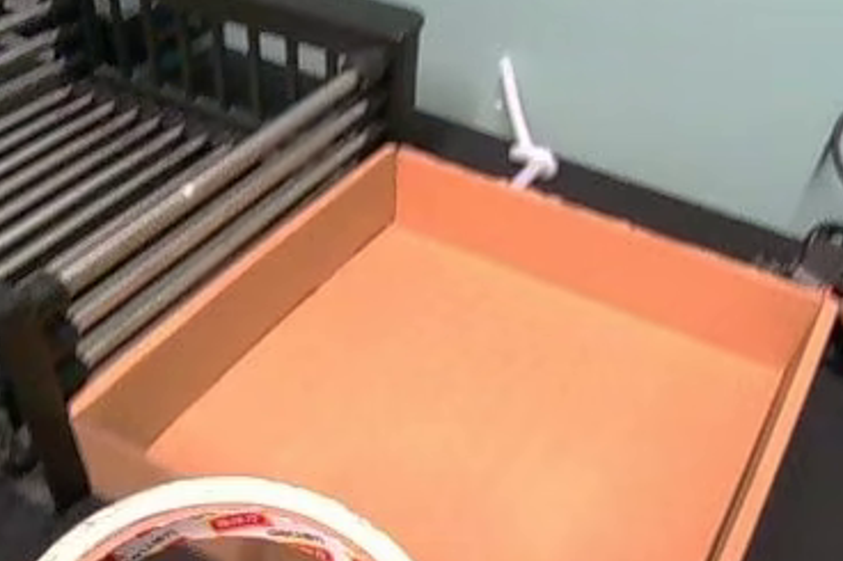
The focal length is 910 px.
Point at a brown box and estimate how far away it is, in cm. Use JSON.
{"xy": [548, 390], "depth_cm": 35.2}
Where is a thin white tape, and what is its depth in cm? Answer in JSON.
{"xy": [207, 509], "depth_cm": 19.0}
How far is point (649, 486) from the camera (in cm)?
31.8
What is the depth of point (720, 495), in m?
0.316
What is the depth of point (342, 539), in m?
0.187
